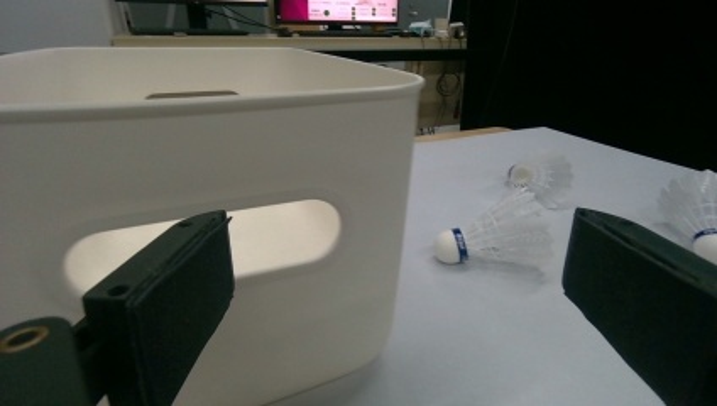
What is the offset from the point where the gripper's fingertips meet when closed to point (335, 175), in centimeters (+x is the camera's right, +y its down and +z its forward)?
(-1.8, -1.7, 1.9)

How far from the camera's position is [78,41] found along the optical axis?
1.105 metres

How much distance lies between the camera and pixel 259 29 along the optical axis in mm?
1924

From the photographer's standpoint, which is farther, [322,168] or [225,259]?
[322,168]

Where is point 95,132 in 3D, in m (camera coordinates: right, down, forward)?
(-0.069, -0.018, 0.096)

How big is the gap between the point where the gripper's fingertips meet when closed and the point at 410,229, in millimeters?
227

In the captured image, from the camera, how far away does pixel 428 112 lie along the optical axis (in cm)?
182.3

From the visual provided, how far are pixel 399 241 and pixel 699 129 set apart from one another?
1134mm

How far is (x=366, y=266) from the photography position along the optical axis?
0.159 m

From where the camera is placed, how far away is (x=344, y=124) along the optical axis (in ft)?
0.412

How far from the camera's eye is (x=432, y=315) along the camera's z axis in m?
0.236

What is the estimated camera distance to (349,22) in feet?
5.788

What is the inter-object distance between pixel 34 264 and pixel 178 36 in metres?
1.464

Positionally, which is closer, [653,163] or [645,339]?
[645,339]

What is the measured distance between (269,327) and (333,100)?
0.093 meters

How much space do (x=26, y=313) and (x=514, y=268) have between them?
283mm

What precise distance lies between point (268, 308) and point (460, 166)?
397 millimetres

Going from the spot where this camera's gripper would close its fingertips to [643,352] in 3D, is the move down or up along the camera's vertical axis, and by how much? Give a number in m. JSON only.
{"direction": "down", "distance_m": 0.022}

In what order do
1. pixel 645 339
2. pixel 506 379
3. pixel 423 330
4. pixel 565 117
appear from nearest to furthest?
pixel 645 339
pixel 506 379
pixel 423 330
pixel 565 117

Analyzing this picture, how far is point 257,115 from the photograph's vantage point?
11.2 centimetres

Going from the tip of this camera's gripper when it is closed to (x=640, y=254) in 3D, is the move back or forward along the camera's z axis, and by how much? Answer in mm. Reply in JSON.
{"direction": "back", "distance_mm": 43}

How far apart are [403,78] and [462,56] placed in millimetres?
1586

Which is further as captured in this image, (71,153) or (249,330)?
(249,330)

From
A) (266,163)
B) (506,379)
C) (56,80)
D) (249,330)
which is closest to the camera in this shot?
(266,163)

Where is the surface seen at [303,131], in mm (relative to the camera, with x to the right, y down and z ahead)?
(-18, -23, 120)

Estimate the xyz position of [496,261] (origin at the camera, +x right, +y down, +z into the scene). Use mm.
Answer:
(109, 47, 292)

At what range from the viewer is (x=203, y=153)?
0.109 metres
